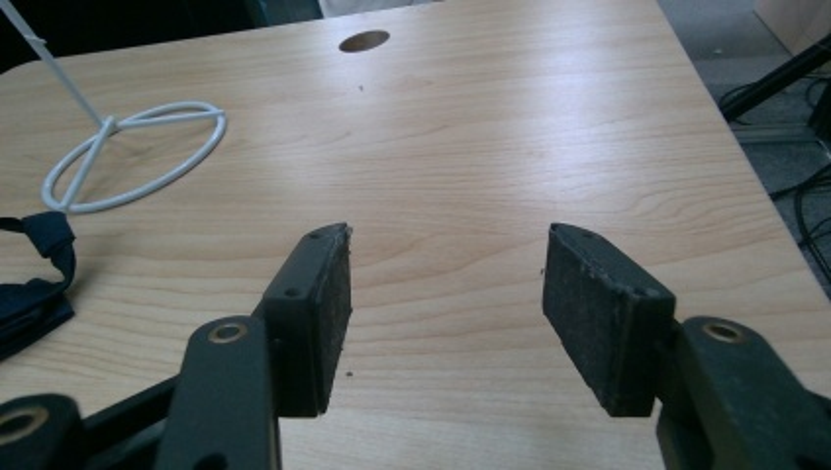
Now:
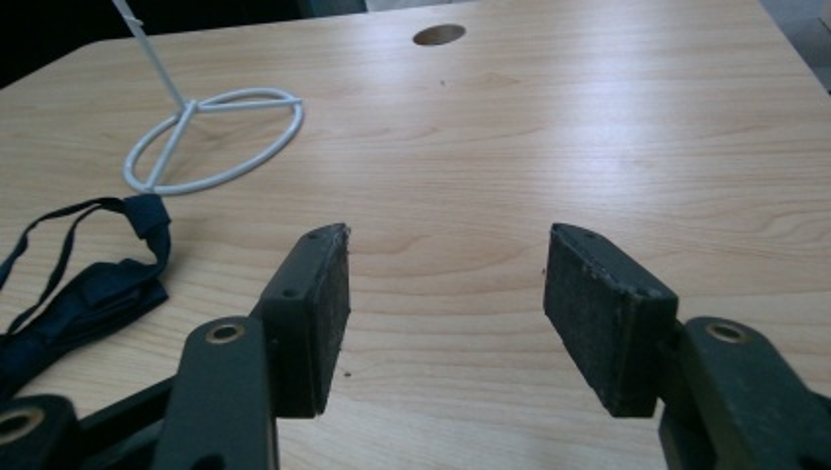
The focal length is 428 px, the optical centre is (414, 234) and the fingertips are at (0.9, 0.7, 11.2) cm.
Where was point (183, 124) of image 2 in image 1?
[99, 142]
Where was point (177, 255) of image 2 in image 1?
[86, 271]
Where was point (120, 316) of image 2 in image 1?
[21, 335]
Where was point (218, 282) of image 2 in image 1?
[127, 295]
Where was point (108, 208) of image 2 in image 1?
[6, 228]
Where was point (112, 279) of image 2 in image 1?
[12, 298]
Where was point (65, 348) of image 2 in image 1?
out of view
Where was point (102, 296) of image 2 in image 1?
[2, 316]
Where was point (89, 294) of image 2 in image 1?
out of view
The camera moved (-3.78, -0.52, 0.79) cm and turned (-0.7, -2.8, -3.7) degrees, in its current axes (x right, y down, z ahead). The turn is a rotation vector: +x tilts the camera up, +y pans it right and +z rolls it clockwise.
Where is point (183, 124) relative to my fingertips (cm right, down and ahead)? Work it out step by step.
In image 1: (99, 142)
Lens distortion: small
Corrected for the turn = (99, 142) rotated by (0.7, 2.8, 3.7) degrees = (136, 121)
Parallax in x = 136 − 183 = -47 px
Pixels from centre = 136 − 414 = -278 px
Depth = (focal length × move right − pixels from centre × move ahead) / parallax = (428 × (-3.78) − (-278) × 0.79) / (-47) = (-1617.84 − (-219.62)) / (-47) = -1398.22 / (-47) = 29.7 cm
Right of the camera ≈ -16.2 cm
Down from the camera ≈ -7.8 cm
From the fingertips = (right, down, depth) − fingertips = (-16.2, -7.8, 29.7) − (0.9, 0.7, 11.2) = (-17.1, -8.5, 18.5) cm
Would closing now pinch that exact spot? no
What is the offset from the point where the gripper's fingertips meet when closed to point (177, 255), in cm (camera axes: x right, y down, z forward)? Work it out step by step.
In image 1: (86, 271)
Lens distortion: small
Corrected for the turn = (86, 271) rotated by (0.7, 2.8, 3.7) degrees = (117, 245)
Parallax in x = 117 − 177 = -60 px
Pixels from centre = 117 − 414 = -297 px
Depth = (focal length × move right − pixels from centre × move ahead) / parallax = (428 × (-3.78) − (-297) × 0.79) / (-60) = (-1617.84 − (-234.63)) / (-60) = -1383.21 / (-60) = 23.1 cm
Right of the camera ≈ -13.0 cm
Down from the camera ≈ 1.1 cm
From the fingertips = (right, down, depth) − fingertips = (-13.0, 1.1, 23.1) − (0.9, 0.7, 11.2) = (-13.9, 0.4, 11.9) cm
Would closing now pinch that exact spot? no
